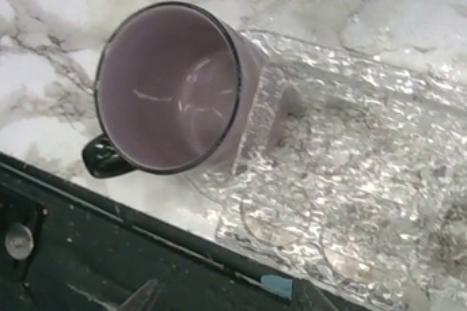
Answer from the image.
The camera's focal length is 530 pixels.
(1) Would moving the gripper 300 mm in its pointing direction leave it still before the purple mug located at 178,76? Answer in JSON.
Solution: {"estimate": false}
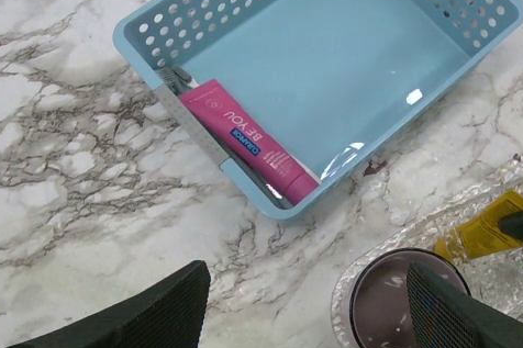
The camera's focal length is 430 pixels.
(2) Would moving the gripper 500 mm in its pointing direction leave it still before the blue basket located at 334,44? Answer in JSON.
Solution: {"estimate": false}
